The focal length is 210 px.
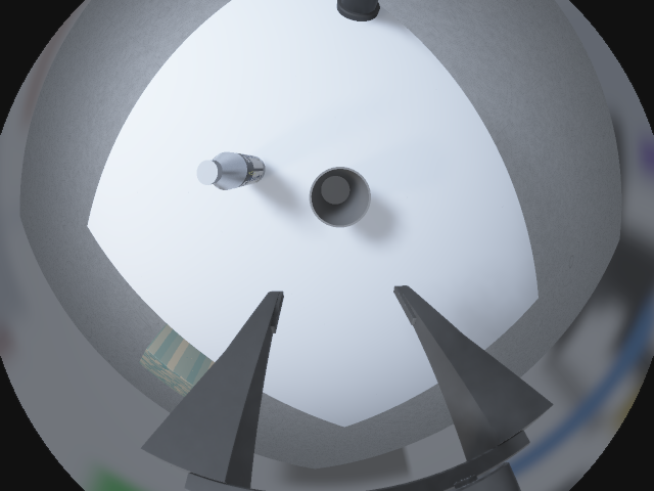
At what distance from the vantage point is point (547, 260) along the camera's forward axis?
1.336 m

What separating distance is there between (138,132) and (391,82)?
0.582 metres

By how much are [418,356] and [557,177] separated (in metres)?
2.097

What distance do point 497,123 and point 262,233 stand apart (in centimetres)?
159.8

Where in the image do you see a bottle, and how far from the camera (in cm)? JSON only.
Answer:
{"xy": [231, 171], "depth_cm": 24.5}

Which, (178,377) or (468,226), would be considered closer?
(468,226)

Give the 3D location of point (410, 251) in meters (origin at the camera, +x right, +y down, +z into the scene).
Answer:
(0.181, 0.012, 0.442)

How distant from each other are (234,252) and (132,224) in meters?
0.325

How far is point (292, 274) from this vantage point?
0.454 meters

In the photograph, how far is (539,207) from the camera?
115.3cm

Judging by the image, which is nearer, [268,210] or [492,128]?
[268,210]

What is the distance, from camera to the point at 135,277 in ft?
1.492

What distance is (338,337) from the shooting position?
1.708 ft

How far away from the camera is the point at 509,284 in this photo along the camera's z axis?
19.35 inches

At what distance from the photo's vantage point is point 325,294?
47.3 centimetres

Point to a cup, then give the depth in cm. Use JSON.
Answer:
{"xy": [339, 196], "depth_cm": 39.6}

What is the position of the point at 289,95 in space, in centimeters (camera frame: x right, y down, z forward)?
(-7.0, -27.9, 32.9)

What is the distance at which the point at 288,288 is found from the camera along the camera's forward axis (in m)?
0.467

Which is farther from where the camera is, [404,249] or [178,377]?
[178,377]
